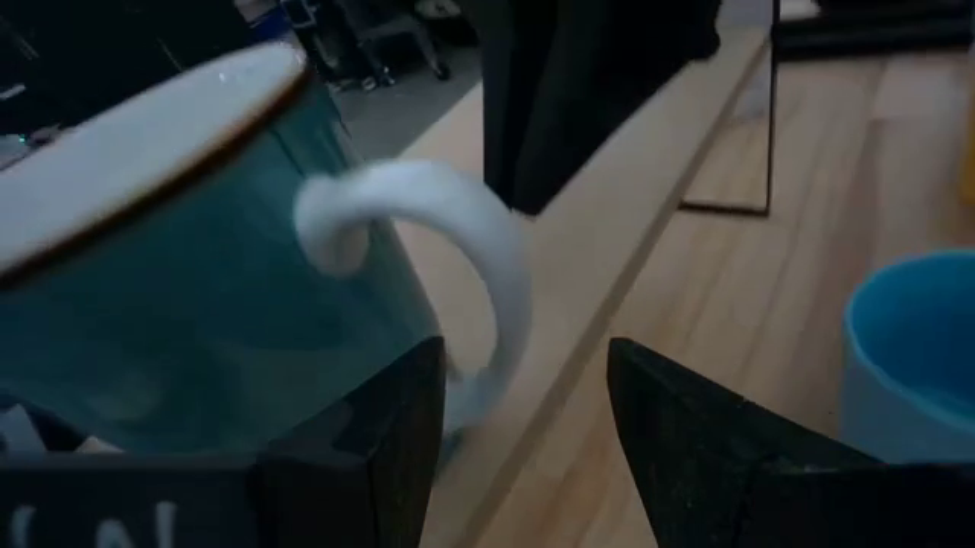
1. If a printer prints this photo starting from its top edge, which of the blue mug seen at (215, 299) or the white handle seen at (415, 191) gets printed first?
The white handle.
2. Treated as a south-up map, would the blue mug seen at (215, 299) lie to the south of the white handle seen at (415, 191)?
No.
3. Reading the scene right to left like a line of text, which comes first, the blue mug seen at (215, 299) or the white handle seen at (415, 191)?
The white handle.
4. Looking from the camera, should the label 'the blue mug seen at (215, 299) is on the left of the white handle seen at (415, 191)' be rejected?
No.
